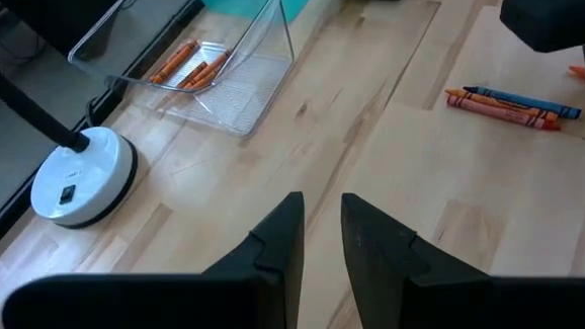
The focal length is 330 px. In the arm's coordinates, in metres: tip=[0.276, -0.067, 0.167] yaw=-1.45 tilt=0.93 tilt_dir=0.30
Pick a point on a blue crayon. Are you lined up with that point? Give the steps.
Blue crayon: pixel (570, 112)
Spot straight below the gripper: (363, 291)
Offset right in the picture ≈ 0.189 m
Offset up in the picture ≈ 0.127 m
Picture right, in the arm's axes = (cos(yaw), sin(yaw)) = (cos(-1.45), sin(-1.45)) = (0.121, -0.993)
Picture up, in the arm's axes = (-sin(yaw), cos(yaw)) = (0.993, 0.121)
Move = offset right × picture right + offset up × picture up = 0.189 × (0.121, -0.993) + 0.127 × (0.993, 0.121) = (0.149, -0.172) m
Goal = tip + move = (0.276, -0.067) + (0.149, -0.172) = (0.425, -0.239) m
Distance to move = √(0.149² + (-0.172)²) = 0.228 m
Lined up (within 0.02 m)? 0.228 ≥ 0.02, so no
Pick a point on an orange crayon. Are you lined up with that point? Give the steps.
Orange crayon: pixel (491, 101)
Spot straight below the gripper: (363, 291)
Offset right in the picture ≈ 0.136 m
Offset up in the picture ≈ 0.154 m
Picture right, in the arm's axes = (cos(yaw), sin(yaw)) = (cos(-1.45), sin(-1.45)) = (0.121, -0.993)
Picture up, in the arm's axes = (-sin(yaw), cos(yaw)) = (0.993, 0.121)
Move = offset right × picture right + offset up × picture up = 0.136 × (0.121, -0.993) + 0.154 × (0.993, 0.121) = (0.169, -0.116) m
Goal = tip + move = (0.276, -0.067) + (0.169, -0.116) = (0.445, -0.183) m
Distance to move = √(0.169² + (-0.116)²) = 0.205 m
Lined up (within 0.02 m)? 0.205 ≥ 0.02, so no
